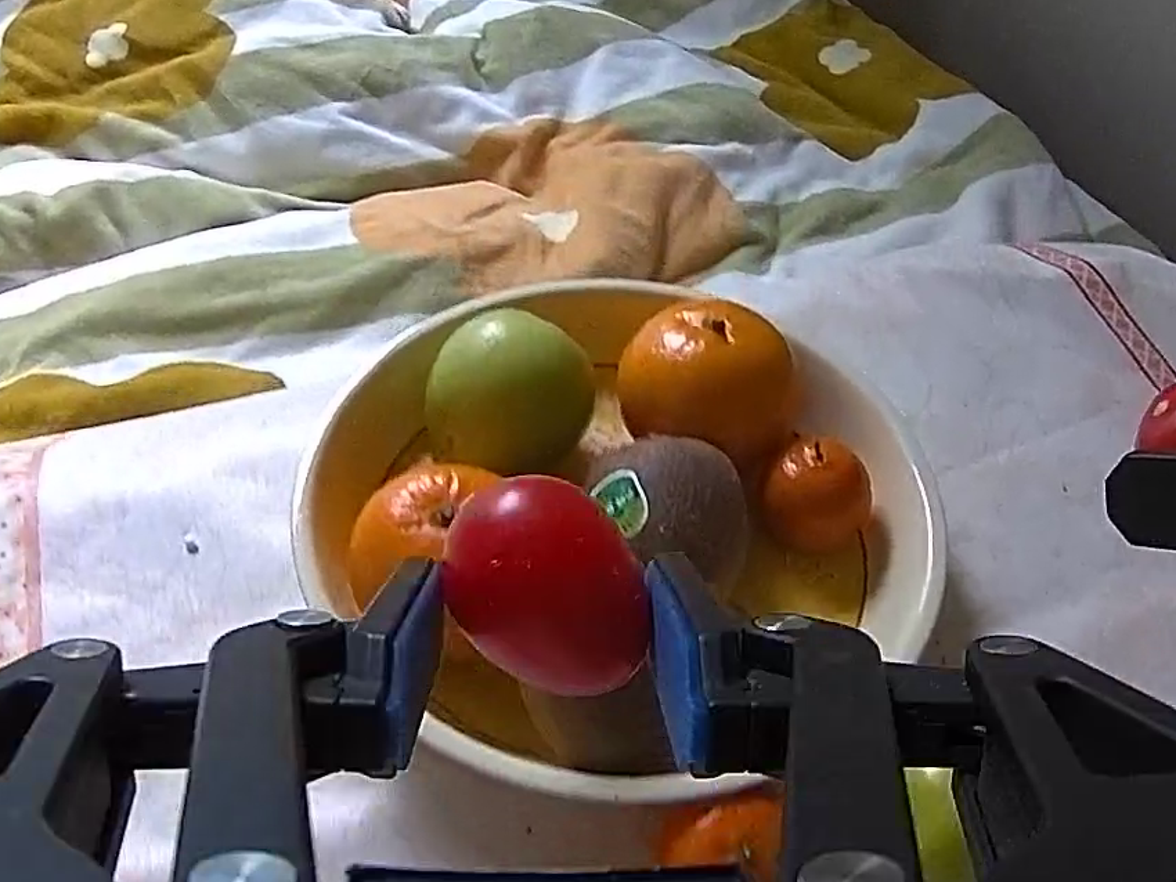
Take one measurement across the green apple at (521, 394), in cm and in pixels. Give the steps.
True size ≈ 5.4 cm
Edge pixels: (431, 371), (591, 412)
Apparent size = √((591 − 431)² + (412 − 371)²) = 165 px
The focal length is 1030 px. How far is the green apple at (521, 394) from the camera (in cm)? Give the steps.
Distance = focal length × true size / apparent size = 1030 × 5.4 / 165 = 33.7 cm
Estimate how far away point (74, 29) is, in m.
0.901
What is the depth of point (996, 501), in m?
0.356
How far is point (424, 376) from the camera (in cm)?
36.0
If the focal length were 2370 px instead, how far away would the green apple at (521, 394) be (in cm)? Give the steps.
Distance = focal length × true size / apparent size = 2370 × 5.4 / 165 = 77.6 cm
